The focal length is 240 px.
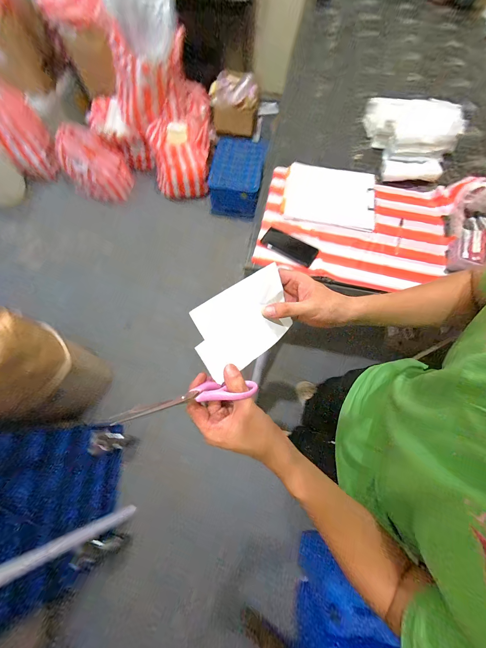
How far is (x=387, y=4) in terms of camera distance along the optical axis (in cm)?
115.6

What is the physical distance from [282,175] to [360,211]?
11.31 inches

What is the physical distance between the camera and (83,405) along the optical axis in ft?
3.851

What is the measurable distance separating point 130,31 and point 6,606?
8.580 feet

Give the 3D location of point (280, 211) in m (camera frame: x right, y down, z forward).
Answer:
(0.119, -0.355, 0.760)

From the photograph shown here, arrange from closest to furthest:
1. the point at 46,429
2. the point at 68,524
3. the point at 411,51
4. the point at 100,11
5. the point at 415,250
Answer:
1. the point at 415,250
2. the point at 68,524
3. the point at 46,429
4. the point at 411,51
5. the point at 100,11

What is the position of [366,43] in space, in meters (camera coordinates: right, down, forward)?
(0.603, -1.376, 1.177)

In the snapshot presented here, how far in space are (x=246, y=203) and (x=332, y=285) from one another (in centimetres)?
124.9

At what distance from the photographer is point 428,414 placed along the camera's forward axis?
27.6 cm

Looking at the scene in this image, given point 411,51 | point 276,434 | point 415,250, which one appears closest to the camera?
point 276,434

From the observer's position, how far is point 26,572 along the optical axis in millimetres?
791

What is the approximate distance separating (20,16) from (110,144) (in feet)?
2.574

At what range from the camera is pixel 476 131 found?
0.917 meters

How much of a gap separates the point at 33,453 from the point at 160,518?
2.174 ft

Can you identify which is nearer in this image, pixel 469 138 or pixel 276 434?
pixel 276 434

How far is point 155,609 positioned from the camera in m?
0.998

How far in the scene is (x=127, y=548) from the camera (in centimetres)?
110.5

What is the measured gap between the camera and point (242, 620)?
0.829 m

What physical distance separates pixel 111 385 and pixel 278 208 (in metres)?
1.200

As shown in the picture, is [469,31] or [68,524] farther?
[469,31]

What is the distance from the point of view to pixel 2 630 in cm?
72.3

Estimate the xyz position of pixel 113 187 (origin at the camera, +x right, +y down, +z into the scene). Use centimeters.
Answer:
(-93.3, -98.0, 172.9)

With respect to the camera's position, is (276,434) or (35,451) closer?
(276,434)
